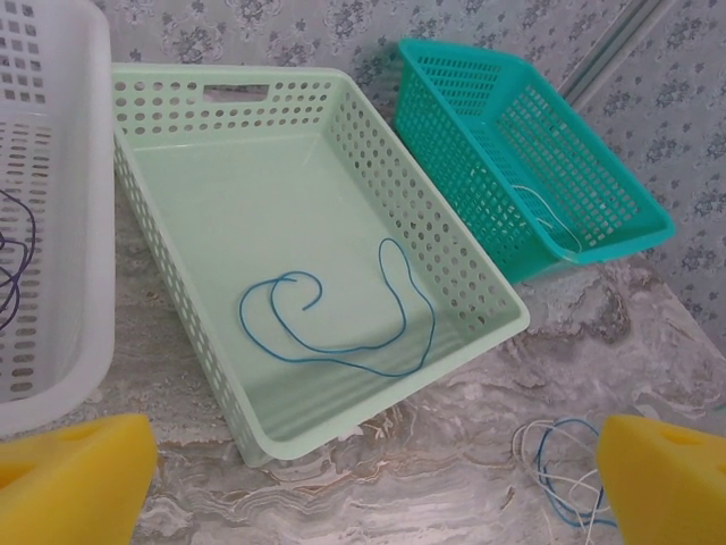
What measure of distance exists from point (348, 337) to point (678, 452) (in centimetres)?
32.8

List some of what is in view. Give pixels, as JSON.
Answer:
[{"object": "dark purplish cable", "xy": [33, 233]}, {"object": "white cable", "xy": [550, 210]}]

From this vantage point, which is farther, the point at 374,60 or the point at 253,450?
the point at 374,60

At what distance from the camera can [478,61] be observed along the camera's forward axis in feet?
2.06

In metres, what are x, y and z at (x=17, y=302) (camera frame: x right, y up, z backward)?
(-0.237, -0.020, -0.298)

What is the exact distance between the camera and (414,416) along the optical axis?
37.7 cm

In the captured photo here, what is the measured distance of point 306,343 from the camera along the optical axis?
1.224 feet

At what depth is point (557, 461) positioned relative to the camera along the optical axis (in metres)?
0.41

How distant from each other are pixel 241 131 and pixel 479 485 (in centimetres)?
40.8

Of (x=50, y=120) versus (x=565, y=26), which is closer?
(x=50, y=120)

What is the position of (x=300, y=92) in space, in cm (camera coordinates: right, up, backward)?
(-7.3, 19.2, -47.3)

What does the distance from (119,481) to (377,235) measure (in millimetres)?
407

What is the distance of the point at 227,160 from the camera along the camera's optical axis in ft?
1.49

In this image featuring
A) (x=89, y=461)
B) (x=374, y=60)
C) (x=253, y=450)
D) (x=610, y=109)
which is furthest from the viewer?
(x=610, y=109)

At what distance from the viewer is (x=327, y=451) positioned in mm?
331

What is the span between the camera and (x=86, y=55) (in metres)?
0.33

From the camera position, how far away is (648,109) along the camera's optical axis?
729 mm

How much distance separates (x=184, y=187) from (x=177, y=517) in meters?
0.28
